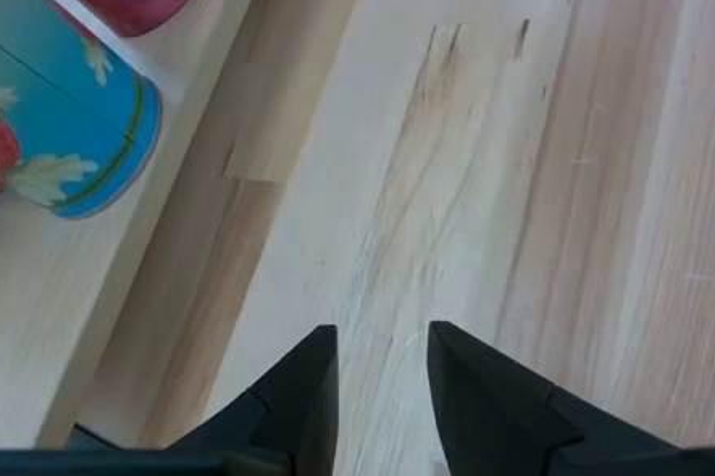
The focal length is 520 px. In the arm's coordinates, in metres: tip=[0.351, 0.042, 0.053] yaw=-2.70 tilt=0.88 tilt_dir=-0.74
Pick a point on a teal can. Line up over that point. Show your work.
Teal can: at (2, 105)
Spot straight below the gripper: (451, 397)
Offset right in the image: about -0.105 m
Offset up in the image: about 0.078 m
Image right, in the arm's axes = (cos(yaw), sin(yaw)) = (cos(-2.70), sin(-2.70)) = (-0.904, -0.427)
Image up, in the arm's axes = (-sin(yaw), cos(yaw)) = (0.427, -0.904)
Move = offset right * image right + offset up * image up = -0.105 * (-0.904, -0.427) + 0.078 * (0.427, -0.904) = (0.128, -0.026) m
Goal = tip + move = (0.351, 0.042) + (0.128, -0.026) = (0.479, 0.016) m
Distance to move = sqrt(0.128^2 + (-0.026)^2) = 0.131 m
Lined up before the move (within 0.02 m)? 0.131 >= 0.02, so no
